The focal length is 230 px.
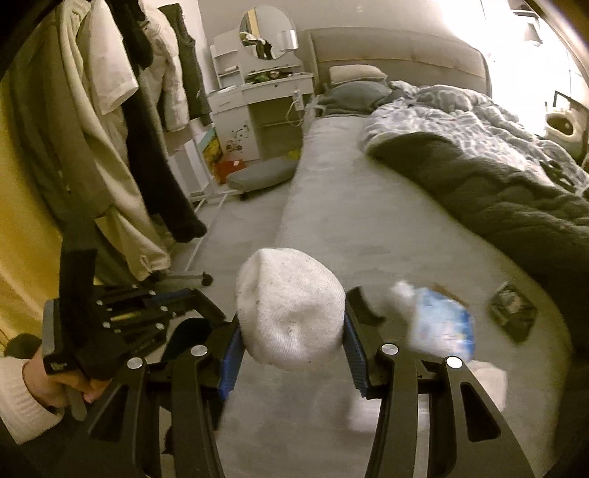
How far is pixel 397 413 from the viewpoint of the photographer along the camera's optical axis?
44 millimetres

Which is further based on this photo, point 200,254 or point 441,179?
point 200,254

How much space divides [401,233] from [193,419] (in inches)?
12.98

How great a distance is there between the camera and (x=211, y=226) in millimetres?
1199

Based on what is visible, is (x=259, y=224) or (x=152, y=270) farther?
(x=259, y=224)

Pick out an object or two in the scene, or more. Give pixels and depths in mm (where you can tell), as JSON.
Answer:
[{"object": "blue-and-white packet", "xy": [441, 323], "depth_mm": 150}, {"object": "white knitted sock ball", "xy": [291, 305], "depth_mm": 100}, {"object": "dark flat packet", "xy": [514, 309]}, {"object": "dark grey blanket", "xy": [515, 206]}, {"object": "dressing table", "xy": [264, 92], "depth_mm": 1258}]

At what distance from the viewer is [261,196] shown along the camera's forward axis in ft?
4.369

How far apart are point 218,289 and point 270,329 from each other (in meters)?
0.835

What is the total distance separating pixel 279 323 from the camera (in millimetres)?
96

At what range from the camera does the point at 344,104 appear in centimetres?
94.0

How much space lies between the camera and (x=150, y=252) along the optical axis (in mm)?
558

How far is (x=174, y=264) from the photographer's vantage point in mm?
989

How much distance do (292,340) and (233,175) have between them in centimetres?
141.7

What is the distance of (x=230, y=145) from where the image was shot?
60.88 inches

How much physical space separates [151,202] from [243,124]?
116.0 cm

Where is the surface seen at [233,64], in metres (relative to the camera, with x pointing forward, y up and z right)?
(1.290, 1.438, -0.477)

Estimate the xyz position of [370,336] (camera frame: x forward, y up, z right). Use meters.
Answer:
(0.085, -0.037, 0.032)

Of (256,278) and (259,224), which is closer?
(256,278)
